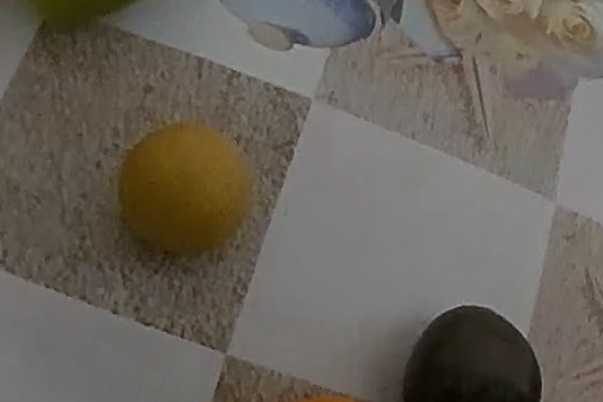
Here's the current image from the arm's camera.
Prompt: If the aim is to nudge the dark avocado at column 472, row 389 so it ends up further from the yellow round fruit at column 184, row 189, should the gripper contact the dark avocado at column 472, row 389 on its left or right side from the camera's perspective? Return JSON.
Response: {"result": "left"}

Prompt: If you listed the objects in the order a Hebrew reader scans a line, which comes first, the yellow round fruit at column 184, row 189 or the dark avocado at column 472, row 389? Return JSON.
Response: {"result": "the dark avocado"}

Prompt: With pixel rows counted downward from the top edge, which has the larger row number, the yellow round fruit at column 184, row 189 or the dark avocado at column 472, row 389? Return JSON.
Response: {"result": "the dark avocado"}

